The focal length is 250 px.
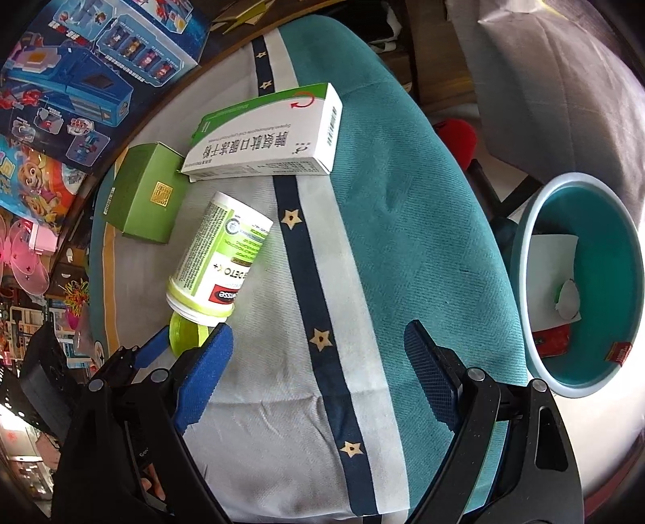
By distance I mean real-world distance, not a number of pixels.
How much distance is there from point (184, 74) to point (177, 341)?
0.417 m

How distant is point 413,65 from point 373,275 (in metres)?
0.488

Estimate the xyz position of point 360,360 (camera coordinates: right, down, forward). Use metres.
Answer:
(0.027, 0.065, 0.151)

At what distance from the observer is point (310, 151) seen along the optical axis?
15.5 cm

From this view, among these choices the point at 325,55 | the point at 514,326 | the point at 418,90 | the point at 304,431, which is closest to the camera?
the point at 514,326

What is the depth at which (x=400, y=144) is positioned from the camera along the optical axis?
16.4 cm

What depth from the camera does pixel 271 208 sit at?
19.5cm

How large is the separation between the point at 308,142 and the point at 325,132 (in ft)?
0.056

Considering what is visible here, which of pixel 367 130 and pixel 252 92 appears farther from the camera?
pixel 252 92

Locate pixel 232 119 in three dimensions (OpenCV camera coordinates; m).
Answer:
(-0.078, -0.126, 0.187)

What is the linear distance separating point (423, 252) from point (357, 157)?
8.6cm

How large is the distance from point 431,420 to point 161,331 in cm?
24.1

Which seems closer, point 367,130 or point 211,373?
point 211,373

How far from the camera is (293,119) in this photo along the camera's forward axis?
0.532ft

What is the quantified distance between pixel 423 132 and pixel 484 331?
14.8 centimetres

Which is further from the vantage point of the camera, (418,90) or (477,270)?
(418,90)

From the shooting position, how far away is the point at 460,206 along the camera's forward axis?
143 mm

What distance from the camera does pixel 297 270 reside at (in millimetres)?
178

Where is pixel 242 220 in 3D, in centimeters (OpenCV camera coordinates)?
(-4.9, -2.6, 15.3)

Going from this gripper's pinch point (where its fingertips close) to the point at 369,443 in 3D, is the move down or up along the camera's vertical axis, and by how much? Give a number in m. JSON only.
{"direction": "down", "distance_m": 0.094}

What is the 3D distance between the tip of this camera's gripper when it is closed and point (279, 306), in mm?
57

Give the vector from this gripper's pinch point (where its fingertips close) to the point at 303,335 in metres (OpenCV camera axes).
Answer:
(-0.012, 0.017, 0.039)

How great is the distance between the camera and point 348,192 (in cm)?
17.2

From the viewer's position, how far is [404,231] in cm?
15.5

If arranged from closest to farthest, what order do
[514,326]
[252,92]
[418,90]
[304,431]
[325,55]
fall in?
[514,326]
[304,431]
[325,55]
[252,92]
[418,90]

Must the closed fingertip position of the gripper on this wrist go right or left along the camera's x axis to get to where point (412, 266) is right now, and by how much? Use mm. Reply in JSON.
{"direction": "right", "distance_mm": 58}

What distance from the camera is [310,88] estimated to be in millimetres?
162
